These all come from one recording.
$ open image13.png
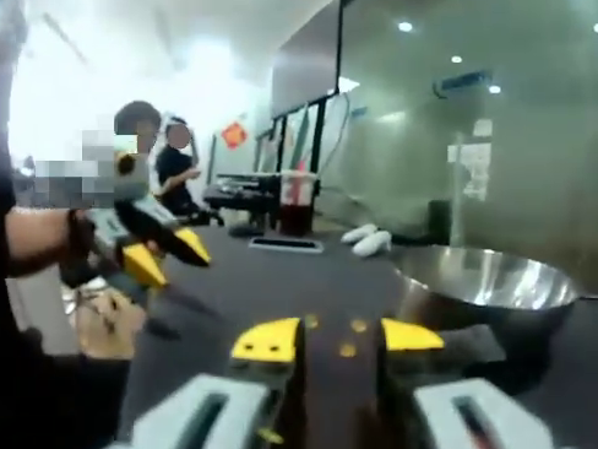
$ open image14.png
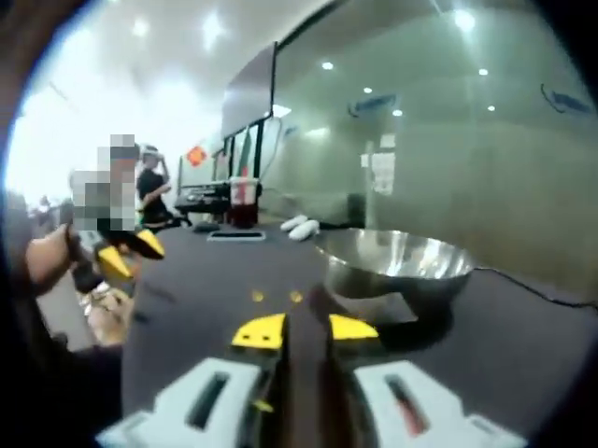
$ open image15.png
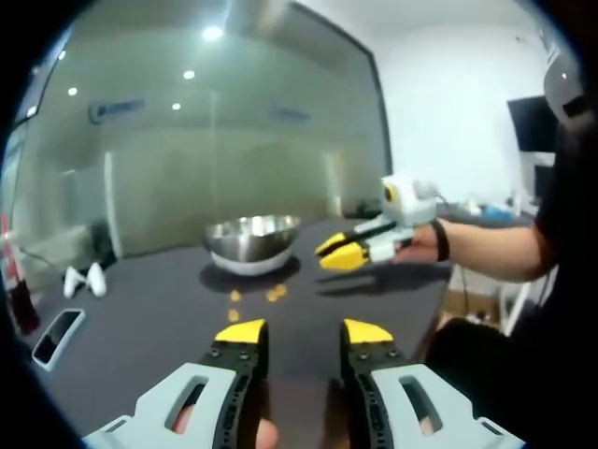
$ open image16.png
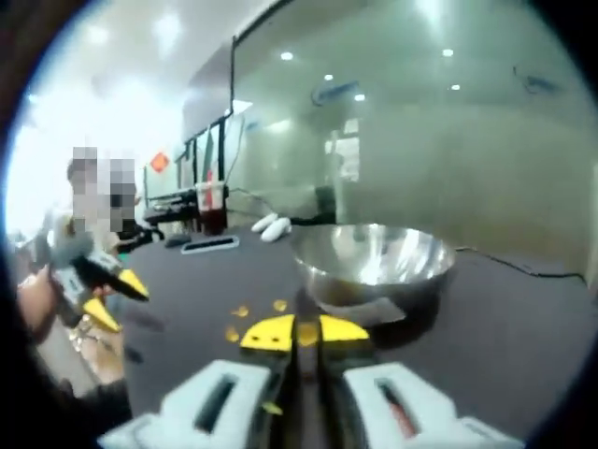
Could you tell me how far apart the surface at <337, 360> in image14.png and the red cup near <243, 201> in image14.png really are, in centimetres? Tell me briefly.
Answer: Straight line: 65.3 cm.
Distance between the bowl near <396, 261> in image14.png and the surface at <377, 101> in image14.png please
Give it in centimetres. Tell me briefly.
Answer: Roughly 66.8 cm in a straight line.
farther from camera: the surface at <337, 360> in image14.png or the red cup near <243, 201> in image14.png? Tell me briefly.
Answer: The red cup near <243, 201> in image14.png, by depth.
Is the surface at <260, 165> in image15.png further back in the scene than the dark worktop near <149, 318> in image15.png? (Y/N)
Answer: Y.
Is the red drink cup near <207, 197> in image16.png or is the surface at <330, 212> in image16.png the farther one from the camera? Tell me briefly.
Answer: It's the surface at <330, 212> in image16.png.
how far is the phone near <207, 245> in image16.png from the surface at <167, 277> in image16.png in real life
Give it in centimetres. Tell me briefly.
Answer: They're about 18.7 cm apart.
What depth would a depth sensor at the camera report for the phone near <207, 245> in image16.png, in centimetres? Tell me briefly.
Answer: Around 49.2 cm.
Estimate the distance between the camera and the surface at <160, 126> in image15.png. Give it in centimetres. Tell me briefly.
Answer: 49.0 cm.
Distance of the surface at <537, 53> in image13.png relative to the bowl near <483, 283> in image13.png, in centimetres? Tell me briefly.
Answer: That's roughly 61.4 cm.
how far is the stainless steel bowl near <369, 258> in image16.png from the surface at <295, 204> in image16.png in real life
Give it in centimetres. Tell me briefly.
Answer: About 70.4 cm apart.
